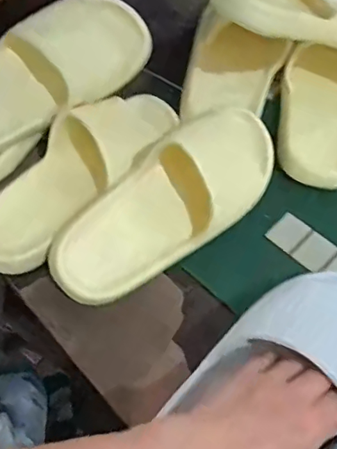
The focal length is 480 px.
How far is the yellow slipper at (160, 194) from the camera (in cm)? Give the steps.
Edges: (57, 287), (266, 127)
Actual size across the line of sight: about 23.5 cm
Size in the image = sqrt((266 - 57)^2 + (287 - 127)^2) = 263 px
Depth = focal length * actual size / size in the image = 480 * 23.5 / 263 = 42.9 cm
